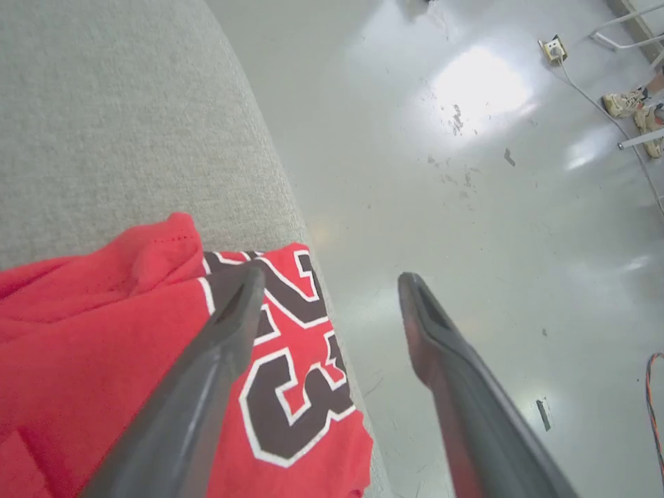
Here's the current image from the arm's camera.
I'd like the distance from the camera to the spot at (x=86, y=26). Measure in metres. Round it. Estimated at 0.17m.
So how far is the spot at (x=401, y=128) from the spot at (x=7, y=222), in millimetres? approx 777mm
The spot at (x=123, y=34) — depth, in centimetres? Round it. It's about 18cm away.
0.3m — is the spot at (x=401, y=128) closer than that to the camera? No.
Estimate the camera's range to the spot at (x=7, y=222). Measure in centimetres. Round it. It's roughly 12cm from the lens.
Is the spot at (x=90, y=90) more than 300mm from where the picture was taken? No.
